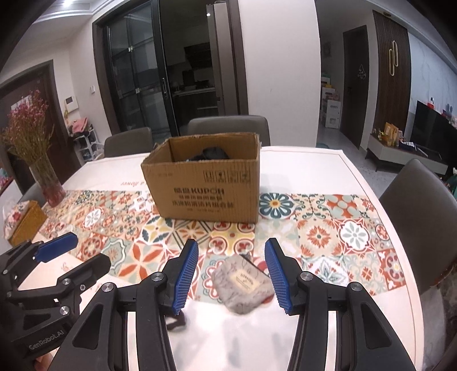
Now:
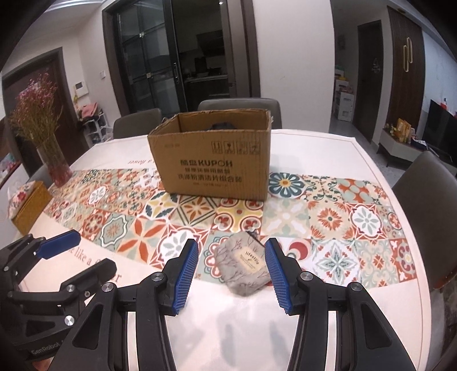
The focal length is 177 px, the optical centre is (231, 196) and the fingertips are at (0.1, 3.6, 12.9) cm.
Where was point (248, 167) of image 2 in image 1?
[239, 194]
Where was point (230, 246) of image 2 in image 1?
[226, 269]
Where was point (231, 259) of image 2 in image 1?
[227, 282]
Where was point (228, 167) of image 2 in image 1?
[220, 194]
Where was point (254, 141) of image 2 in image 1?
[244, 170]
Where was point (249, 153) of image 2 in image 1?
[239, 182]
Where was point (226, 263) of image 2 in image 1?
[223, 286]
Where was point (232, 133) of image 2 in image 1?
[223, 163]
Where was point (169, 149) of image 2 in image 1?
[163, 178]
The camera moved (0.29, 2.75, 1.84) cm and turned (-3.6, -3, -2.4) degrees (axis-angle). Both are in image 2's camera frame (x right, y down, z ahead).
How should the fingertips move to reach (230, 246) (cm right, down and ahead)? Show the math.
Match in image 1: (226, 269)
Lens distortion: too large to triangulate
Depth by eye ≈ 26.7 cm
Right of the camera ≈ -0.1 cm
Down from the camera ≈ 7.7 cm
Offset = (right, down, depth) - fingertips = (-0.1, 7.7, 26.7) - (0.1, 3.6, 12.9) = (-0.2, 4.1, 13.8) cm
Between the fingers? no
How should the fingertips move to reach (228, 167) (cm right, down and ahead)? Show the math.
Match in image 1: (220, 194)
Lens distortion: small
Corrected for the turn = (220, 194) rotated by (3.6, 3, 2.4) degrees = (230, 183)
Parallax in y = 183 - 167 = 16 px
Pixels from centre = 183 - 196 = -13 px
Depth = (focal length × move down - pixels from centre × move ahead) / parallax = (177 × 2.75 - (-13) × 1.84) / 16 = (486.75 - (-23.92)) / 16 = 510.67 / 16 = 31.9 cm
Right of the camera ≈ -0.5 cm
Down from the camera ≈ -5.4 cm
Offset = (right, down, depth) - fingertips = (-0.5, -5.4, 31.9) - (0.1, 3.6, 12.9) = (-0.6, -9.0, 19.0) cm
Between the fingers? no
